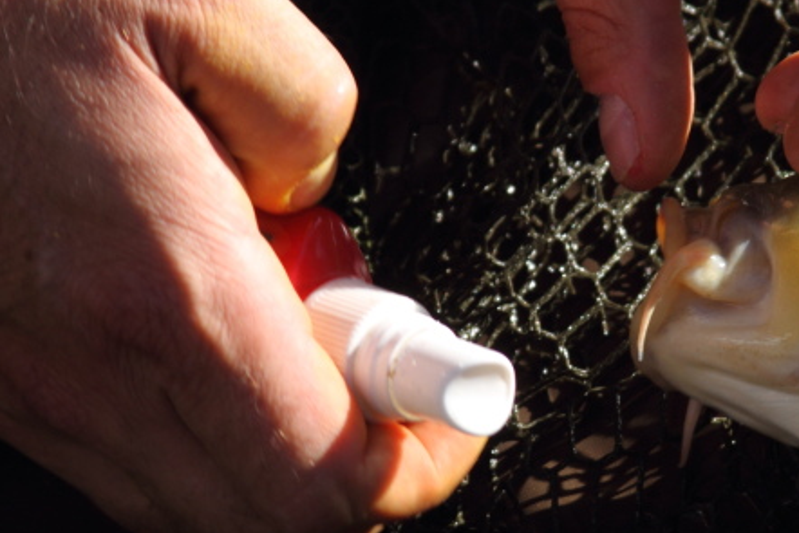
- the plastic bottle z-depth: 0.365 m
